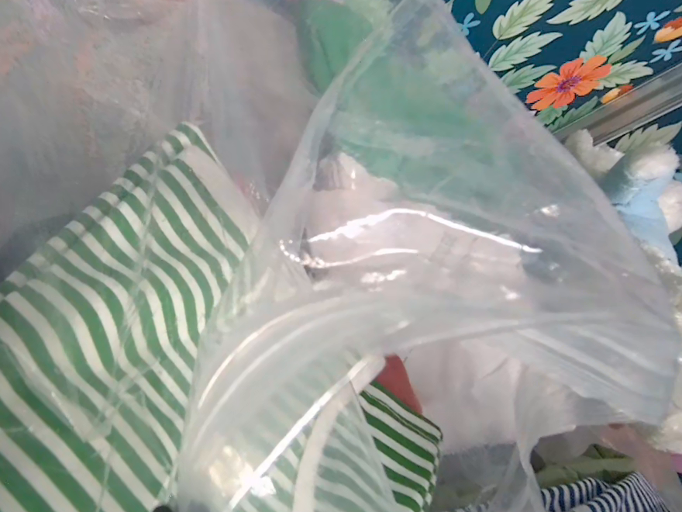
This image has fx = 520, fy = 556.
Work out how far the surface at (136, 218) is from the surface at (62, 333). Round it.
Approximately 6 cm

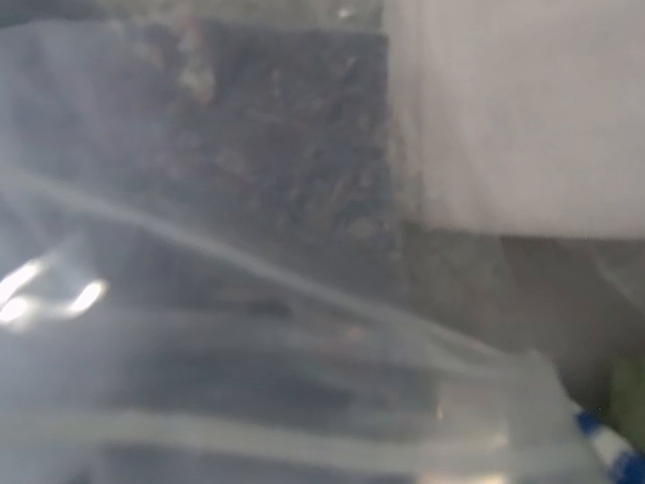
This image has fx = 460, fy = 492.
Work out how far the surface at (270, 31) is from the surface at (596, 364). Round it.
Approximately 8 cm

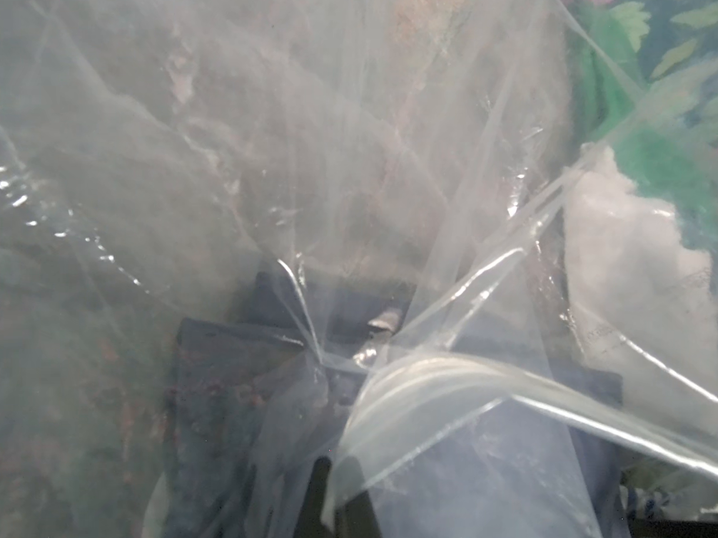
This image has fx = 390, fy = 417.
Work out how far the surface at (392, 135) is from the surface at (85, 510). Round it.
Approximately 18 cm

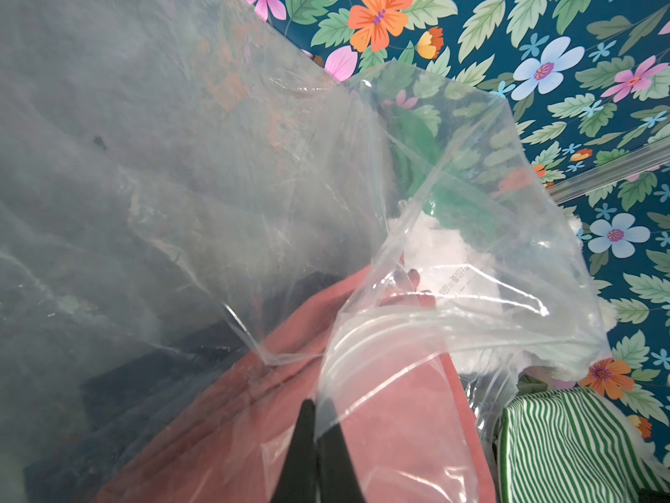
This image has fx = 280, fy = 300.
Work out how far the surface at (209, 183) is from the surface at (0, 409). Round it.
Approximately 15 cm

